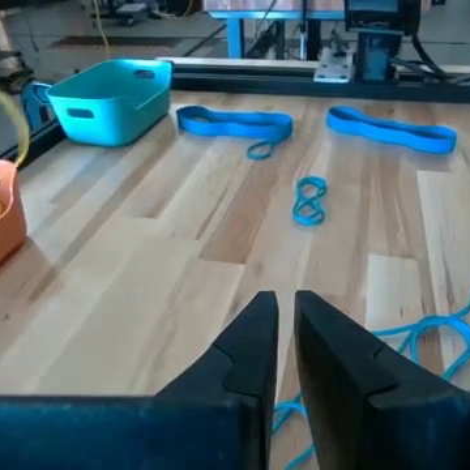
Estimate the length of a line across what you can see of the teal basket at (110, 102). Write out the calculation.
Real size ~ 14.2 cm
Edges: (50, 102), (169, 102)
Apparent size = 169 - 50 = 119 px
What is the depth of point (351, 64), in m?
0.635
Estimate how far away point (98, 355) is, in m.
0.251
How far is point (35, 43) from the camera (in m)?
4.337
